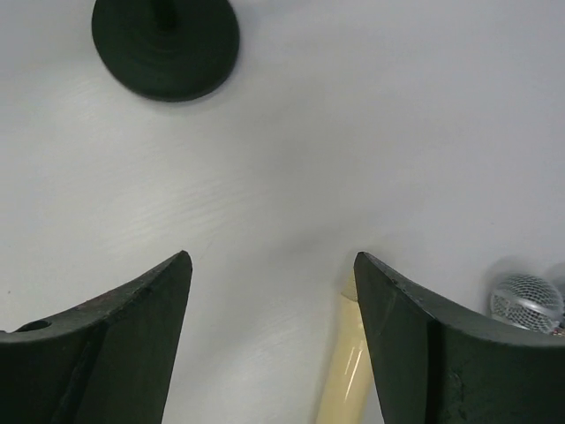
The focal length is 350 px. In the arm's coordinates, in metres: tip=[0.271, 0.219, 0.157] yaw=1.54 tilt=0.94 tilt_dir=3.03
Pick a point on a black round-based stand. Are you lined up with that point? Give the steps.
Black round-based stand: at (171, 50)
Going straight down, the gripper lands at: (257, 249)
Gap right in the image ≈ -0.071 m
Gap up in the image ≈ 0.159 m
Image right, in the arm's axes = (cos(yaw), sin(yaw)) = (cos(1.54), sin(1.54)) = (0.031, 1.000)
Image up, in the arm's axes = (-sin(yaw), cos(yaw)) = (-1.000, 0.031)
Move = gap right · image right + gap up · image up = -0.071 · (0.031, 1.000) + 0.159 · (-1.000, 0.031) = (-0.161, -0.066) m
New position = tip + move = (0.271, 0.219) + (-0.161, -0.066) = (0.110, 0.153) m
Length of the move = √((-0.161)² + (-0.066)²) = 0.174 m
Lined up (within 0.02 m)? 0.174 ≥ 0.02, so no
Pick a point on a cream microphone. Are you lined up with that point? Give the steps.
Cream microphone: at (350, 375)
Going straight down, the gripper lands at: (257, 249)
Gap right in the image ≈ 0.079 m
Gap up in the image ≈ -0.107 m
Image right, in the arm's axes = (cos(yaw), sin(yaw)) = (cos(1.54), sin(1.54)) = (0.031, 1.000)
Image up, in the arm's axes = (-sin(yaw), cos(yaw)) = (-1.000, 0.031)
Move = gap right · image right + gap up · image up = 0.079 · (0.031, 1.000) + (-0.107) · (-1.000, 0.031) = (0.109, 0.076) m
New position = tip + move = (0.271, 0.219) + (0.109, 0.076) = (0.380, 0.295) m
Length of the move = √(0.109² + 0.076²) = 0.133 m
Lined up (within 0.02 m)? 0.133 ≥ 0.02, so no
